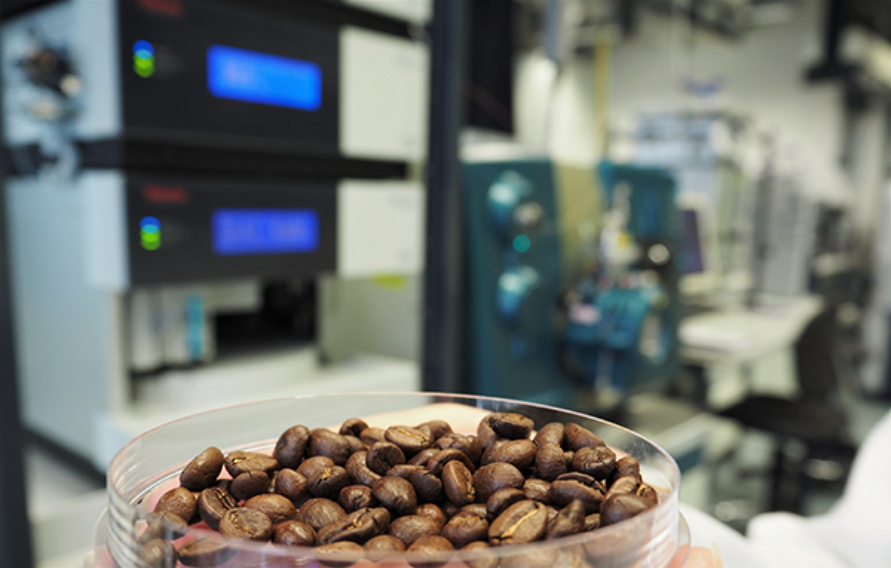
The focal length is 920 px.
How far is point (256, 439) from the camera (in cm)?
17.4
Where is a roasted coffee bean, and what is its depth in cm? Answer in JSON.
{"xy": [355, 527], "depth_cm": 13.8}
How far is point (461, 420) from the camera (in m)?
0.18
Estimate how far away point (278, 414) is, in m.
0.17
